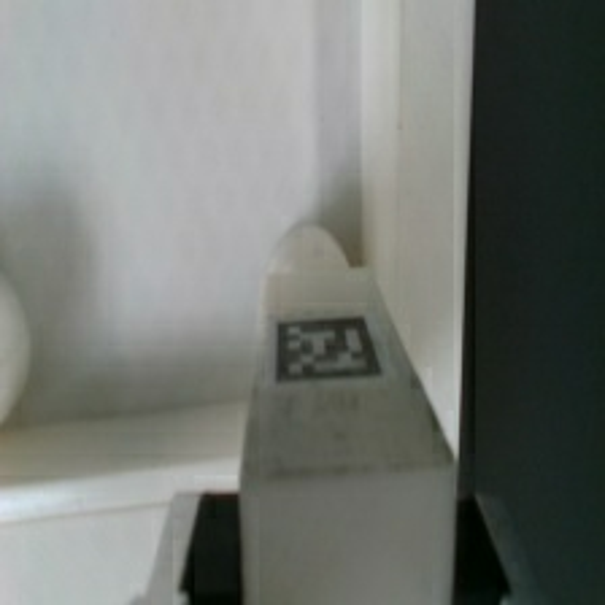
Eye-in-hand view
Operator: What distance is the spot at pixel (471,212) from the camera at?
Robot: about 15.6 cm
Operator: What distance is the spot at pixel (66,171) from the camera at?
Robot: about 14.3 cm
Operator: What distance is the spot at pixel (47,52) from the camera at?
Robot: about 13.7 cm
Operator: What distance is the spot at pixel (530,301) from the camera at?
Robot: about 16.3 cm
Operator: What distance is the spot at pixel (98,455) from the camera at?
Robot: about 14.2 cm
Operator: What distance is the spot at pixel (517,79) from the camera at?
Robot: about 15.0 cm
